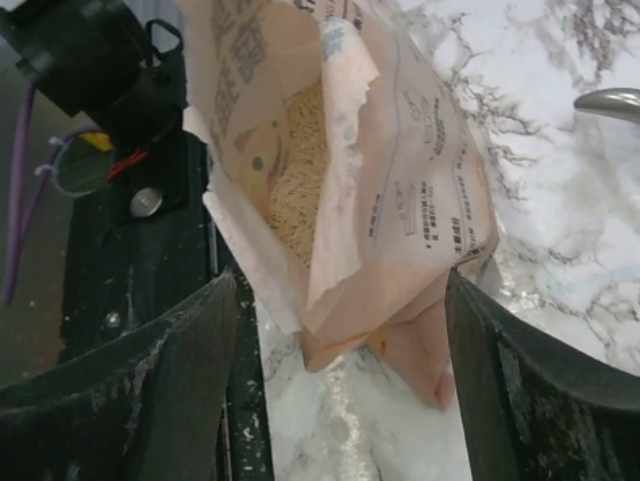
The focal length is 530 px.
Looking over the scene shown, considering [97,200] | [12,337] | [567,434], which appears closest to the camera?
[567,434]

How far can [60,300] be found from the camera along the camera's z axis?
44.1cm

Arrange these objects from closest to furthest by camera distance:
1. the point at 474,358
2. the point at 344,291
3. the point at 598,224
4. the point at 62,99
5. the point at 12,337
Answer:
1. the point at 474,358
2. the point at 344,291
3. the point at 598,224
4. the point at 62,99
5. the point at 12,337

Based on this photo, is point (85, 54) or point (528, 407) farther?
point (85, 54)

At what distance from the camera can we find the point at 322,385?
0.336 meters

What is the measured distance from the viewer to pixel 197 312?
0.119 metres

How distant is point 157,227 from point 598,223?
0.332m

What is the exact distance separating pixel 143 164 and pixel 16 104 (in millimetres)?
232

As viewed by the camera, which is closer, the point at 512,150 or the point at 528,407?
the point at 528,407

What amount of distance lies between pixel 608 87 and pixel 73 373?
39.7cm

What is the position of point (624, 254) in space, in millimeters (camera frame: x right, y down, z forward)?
(185, 9, 308)

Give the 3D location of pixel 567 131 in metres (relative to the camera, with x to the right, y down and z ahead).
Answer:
(0.176, -0.077, 0.360)

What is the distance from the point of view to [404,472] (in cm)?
29.6

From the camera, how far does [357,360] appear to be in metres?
0.336

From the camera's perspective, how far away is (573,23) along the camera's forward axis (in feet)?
1.324

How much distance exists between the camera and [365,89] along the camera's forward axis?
176 mm

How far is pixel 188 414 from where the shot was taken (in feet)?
0.356

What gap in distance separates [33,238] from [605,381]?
50.7 cm

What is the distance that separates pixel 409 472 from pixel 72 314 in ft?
0.937

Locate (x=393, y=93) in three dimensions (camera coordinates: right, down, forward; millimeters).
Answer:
(29, -57, 204)

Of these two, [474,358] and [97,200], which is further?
[97,200]

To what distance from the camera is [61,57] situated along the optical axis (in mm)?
380

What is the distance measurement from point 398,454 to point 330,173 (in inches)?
7.78
